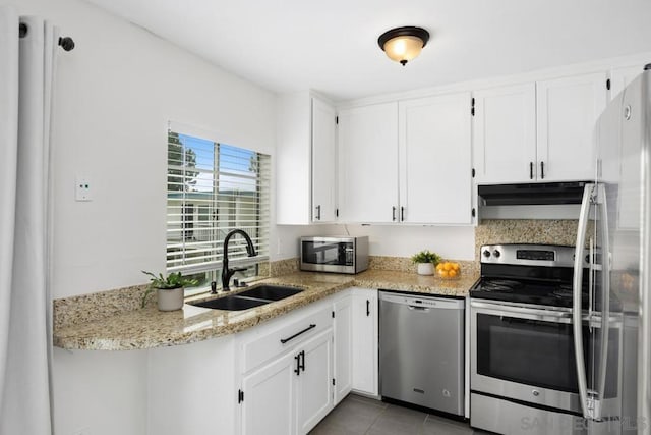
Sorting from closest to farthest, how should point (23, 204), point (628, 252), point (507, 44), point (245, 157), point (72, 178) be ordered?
point (628, 252) → point (23, 204) → point (72, 178) → point (507, 44) → point (245, 157)

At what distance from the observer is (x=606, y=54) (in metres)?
2.33

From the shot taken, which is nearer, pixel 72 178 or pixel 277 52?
pixel 72 178

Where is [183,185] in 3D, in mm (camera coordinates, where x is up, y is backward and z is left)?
(196, -2270, 883)

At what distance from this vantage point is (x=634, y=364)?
2.90ft

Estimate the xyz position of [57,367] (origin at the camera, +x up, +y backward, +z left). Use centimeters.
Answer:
(-66, -161, 118)

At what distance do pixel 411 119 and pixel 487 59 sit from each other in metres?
0.75

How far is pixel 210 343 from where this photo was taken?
69.6 inches

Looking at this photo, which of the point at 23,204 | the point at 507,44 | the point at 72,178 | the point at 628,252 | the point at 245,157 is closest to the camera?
the point at 628,252

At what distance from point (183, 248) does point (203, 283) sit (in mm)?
317

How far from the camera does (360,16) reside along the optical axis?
6.14ft

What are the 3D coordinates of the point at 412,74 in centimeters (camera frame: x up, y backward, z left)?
(104, -268, -64)

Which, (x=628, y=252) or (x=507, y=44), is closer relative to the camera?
(x=628, y=252)

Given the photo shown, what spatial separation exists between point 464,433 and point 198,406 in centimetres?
175

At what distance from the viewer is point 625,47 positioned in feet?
7.30

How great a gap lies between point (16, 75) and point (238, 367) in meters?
1.50

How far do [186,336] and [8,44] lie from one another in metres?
1.30

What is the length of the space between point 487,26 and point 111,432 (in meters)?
2.87

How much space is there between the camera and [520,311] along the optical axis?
2318 millimetres

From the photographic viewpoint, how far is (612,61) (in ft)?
7.81

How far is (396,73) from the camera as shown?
2.66m

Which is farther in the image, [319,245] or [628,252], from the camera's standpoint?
[319,245]

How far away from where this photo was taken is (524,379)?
2.31 metres
